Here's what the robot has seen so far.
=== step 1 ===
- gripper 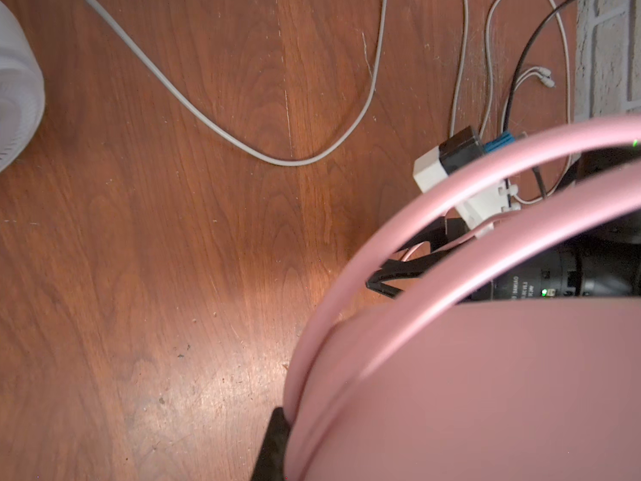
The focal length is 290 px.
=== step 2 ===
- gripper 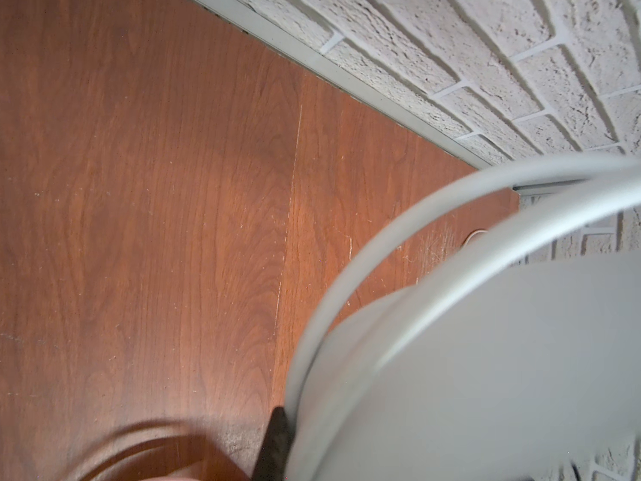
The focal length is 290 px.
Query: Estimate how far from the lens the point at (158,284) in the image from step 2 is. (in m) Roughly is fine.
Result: approx. 0.23 m
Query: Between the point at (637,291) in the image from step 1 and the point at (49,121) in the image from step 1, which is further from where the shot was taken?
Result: the point at (637,291) in the image from step 1
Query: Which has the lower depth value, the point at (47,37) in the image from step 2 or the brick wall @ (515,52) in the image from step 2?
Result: the point at (47,37) in the image from step 2
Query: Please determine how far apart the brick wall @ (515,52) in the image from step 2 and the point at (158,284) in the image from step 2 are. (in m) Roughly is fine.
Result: approx. 0.43 m
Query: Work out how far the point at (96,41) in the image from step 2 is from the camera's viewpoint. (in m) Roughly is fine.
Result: approx. 0.20 m
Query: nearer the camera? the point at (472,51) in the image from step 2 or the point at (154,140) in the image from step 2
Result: the point at (154,140) in the image from step 2
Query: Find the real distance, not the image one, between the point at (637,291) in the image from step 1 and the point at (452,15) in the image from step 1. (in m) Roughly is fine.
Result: approx. 0.33 m
